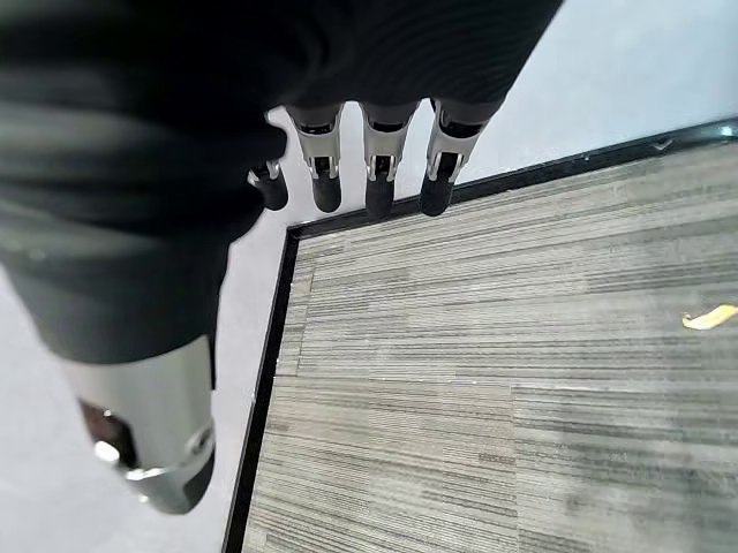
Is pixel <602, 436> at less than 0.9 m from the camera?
yes
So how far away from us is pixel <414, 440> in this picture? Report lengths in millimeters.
668 mm
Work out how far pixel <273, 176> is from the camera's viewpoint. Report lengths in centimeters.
15.0 cm
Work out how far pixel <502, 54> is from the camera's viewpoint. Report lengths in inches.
3.2 in
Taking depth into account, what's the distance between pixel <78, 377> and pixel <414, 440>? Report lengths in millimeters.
675 mm
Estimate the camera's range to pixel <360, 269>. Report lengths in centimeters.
86.3 cm
